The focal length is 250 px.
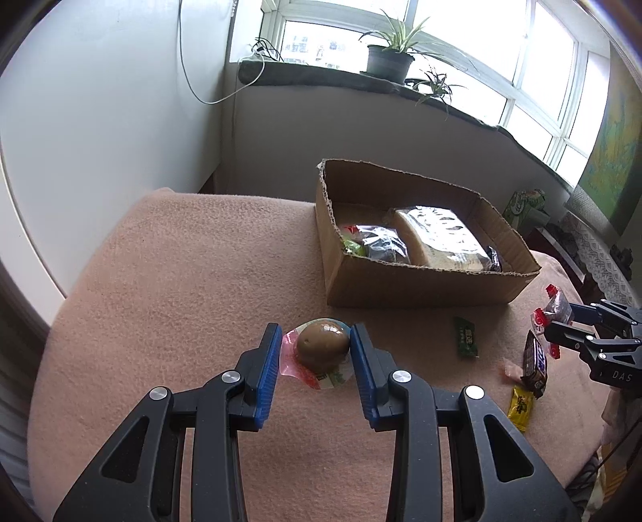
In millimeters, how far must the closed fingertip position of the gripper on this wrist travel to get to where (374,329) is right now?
82

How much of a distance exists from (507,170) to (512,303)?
773mm

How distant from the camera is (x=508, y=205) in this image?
0.791 m

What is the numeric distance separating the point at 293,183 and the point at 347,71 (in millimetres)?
385

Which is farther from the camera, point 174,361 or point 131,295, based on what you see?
point 131,295

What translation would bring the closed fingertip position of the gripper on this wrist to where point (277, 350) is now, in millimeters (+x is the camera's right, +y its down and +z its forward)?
(-17, 0, -30)

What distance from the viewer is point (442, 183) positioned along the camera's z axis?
0.300m

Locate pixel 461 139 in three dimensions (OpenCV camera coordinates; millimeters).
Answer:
(469, -417, 624)

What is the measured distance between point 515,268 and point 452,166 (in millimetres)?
600

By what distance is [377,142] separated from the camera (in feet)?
2.121

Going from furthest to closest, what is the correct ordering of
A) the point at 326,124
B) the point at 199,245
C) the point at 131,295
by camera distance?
1. the point at 326,124
2. the point at 199,245
3. the point at 131,295

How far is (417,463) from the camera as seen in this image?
0.039m

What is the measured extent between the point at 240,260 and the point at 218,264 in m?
0.021

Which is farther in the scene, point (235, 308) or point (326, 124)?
point (326, 124)

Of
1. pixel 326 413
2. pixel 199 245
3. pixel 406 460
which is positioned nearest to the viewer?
pixel 406 460

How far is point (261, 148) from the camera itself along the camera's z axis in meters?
0.652

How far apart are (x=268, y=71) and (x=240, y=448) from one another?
0.731m

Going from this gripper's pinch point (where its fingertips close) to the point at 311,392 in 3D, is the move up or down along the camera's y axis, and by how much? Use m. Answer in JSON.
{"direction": "down", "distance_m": 0.048}

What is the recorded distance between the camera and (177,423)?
5.8 cm

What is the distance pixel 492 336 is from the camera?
0.206 m

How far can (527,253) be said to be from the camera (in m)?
0.228

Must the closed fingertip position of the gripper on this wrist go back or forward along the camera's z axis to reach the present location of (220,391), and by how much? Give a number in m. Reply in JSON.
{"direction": "back", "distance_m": 0.064}

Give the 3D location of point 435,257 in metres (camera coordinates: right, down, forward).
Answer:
(0.114, -0.009, 0.217)

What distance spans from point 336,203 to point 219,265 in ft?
0.551

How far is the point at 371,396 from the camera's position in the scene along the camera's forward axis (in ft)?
0.225

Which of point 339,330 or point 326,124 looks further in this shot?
point 326,124

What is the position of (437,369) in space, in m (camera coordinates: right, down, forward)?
(0.099, 0.084, 0.174)
